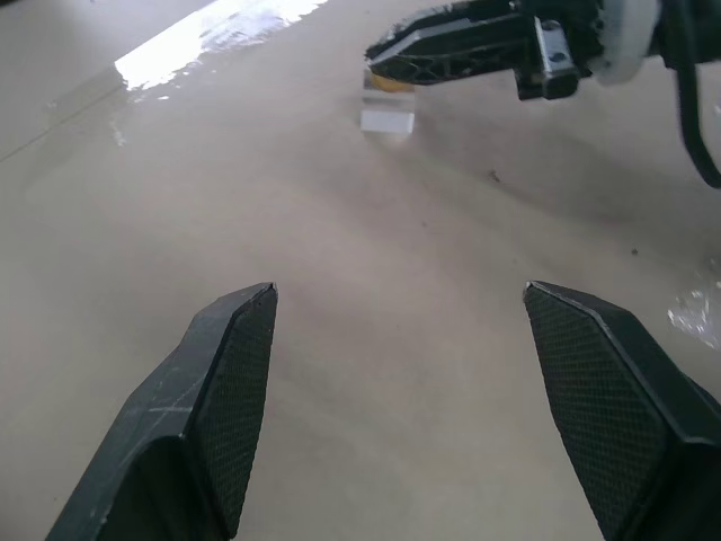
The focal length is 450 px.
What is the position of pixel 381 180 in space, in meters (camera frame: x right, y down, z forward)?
(0.010, -0.047, 0.226)

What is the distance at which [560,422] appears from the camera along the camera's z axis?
0.088 m

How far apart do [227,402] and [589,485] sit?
0.206ft

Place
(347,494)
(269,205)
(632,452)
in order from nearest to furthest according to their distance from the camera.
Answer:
(632,452) < (347,494) < (269,205)

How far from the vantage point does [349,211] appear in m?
0.215

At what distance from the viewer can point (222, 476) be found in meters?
0.064

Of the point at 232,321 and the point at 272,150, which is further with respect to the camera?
the point at 272,150

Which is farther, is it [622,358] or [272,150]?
[272,150]

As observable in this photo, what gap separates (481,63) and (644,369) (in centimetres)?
16.7

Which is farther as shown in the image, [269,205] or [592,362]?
[269,205]

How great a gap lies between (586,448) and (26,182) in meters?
0.281

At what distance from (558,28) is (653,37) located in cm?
3.6

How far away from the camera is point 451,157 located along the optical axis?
0.233 m

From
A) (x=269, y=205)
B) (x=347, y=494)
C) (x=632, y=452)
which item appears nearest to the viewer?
(x=632, y=452)

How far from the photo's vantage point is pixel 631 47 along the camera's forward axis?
173 mm

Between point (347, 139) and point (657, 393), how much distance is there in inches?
8.21

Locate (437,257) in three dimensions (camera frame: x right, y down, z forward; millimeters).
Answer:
(34, -7, 199)

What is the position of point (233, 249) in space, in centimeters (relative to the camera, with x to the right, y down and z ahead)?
(-5.9, -1.0, 20.4)

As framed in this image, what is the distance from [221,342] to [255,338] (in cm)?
1.3

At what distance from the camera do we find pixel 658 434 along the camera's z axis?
0.189 feet

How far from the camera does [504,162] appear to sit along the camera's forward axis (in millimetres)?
229

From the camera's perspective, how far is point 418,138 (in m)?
0.240

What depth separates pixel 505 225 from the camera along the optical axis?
0.209 metres
